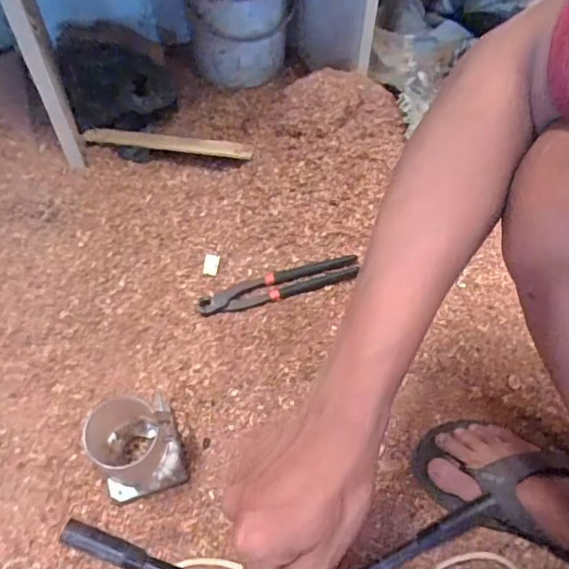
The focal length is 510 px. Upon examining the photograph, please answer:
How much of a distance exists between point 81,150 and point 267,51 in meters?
0.369

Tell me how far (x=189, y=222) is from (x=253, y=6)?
370 mm

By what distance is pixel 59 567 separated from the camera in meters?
0.522

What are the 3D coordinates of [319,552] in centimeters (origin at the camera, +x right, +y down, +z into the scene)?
(1.9, 14.5, 27.9)

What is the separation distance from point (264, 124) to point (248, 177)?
0.084 m

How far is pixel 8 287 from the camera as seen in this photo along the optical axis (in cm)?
65.2

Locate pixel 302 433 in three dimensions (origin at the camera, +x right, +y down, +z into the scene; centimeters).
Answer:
(1.1, 8.7, 30.0)

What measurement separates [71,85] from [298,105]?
1.170 feet

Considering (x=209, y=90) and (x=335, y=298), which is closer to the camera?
(x=335, y=298)

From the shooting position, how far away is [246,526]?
279 mm

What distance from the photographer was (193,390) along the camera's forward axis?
622 mm

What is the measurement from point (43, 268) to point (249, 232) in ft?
0.931

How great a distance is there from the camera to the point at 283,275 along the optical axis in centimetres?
69.7

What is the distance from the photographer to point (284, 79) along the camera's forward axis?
94.2cm

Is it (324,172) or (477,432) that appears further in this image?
(324,172)

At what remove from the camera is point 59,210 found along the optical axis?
0.683 m

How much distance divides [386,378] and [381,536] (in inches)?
13.11

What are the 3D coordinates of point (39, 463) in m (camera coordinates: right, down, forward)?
(-0.277, 0.203, 0.583)

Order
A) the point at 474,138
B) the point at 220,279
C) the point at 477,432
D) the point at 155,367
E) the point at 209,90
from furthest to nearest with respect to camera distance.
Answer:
the point at 209,90, the point at 220,279, the point at 155,367, the point at 477,432, the point at 474,138

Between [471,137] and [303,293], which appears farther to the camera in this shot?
[303,293]

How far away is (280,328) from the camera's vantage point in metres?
0.679

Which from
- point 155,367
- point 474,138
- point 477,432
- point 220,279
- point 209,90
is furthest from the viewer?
point 209,90

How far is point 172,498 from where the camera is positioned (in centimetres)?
55.7
